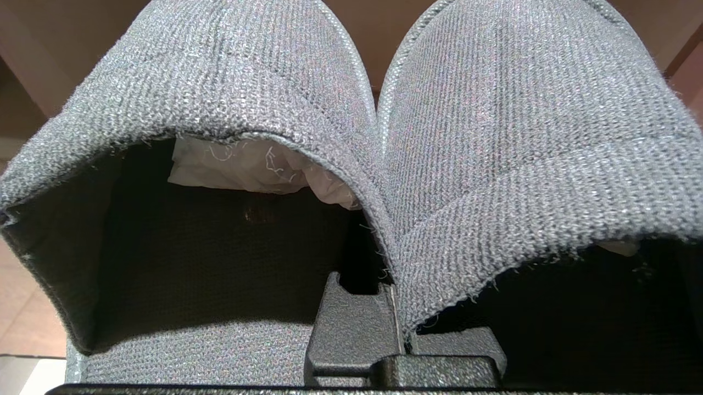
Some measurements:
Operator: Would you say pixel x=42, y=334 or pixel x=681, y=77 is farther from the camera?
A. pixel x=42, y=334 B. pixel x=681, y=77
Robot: A
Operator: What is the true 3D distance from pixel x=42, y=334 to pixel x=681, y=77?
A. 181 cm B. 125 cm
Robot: B
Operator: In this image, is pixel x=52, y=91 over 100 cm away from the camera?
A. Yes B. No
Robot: B
